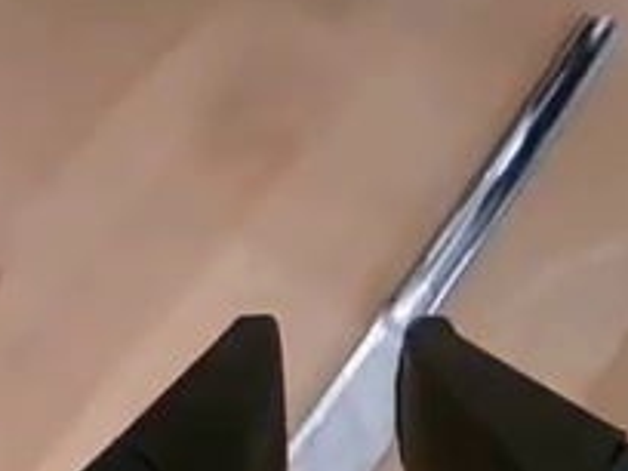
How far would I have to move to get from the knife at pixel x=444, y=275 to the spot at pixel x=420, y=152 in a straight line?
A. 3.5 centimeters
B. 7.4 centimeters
A
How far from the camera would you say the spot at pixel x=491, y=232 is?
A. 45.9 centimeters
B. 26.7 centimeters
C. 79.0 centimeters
B
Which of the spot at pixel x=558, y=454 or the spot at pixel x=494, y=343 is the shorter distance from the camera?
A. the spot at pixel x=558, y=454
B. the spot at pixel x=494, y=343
A
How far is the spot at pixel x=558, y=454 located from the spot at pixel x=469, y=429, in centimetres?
0.9 centimeters
